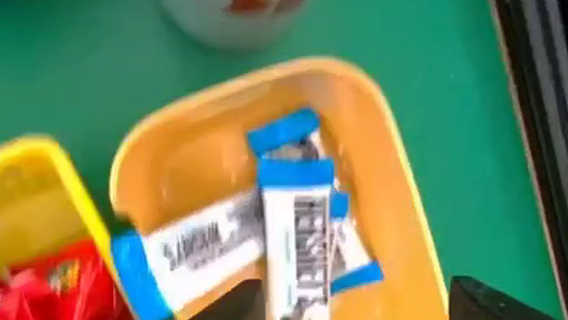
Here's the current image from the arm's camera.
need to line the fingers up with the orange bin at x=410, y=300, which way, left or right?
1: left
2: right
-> 2: right
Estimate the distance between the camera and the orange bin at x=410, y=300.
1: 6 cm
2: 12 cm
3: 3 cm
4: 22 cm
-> 4: 22 cm
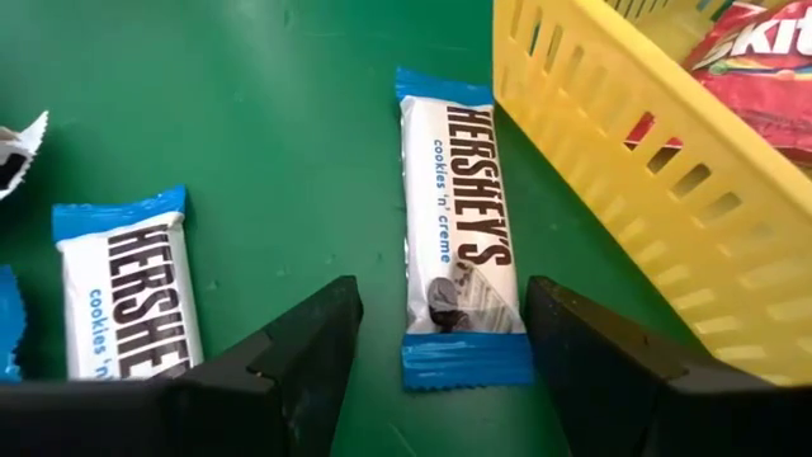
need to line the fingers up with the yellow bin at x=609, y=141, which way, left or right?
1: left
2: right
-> 2: right
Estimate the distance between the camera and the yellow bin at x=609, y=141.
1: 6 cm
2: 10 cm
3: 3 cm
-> 2: 10 cm
